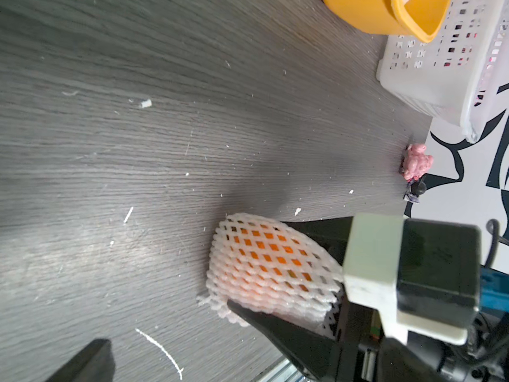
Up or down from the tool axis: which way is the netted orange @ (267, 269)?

down

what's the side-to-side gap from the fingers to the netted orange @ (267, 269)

0.7 inches right

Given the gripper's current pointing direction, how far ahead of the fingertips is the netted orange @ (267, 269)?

3.0 inches

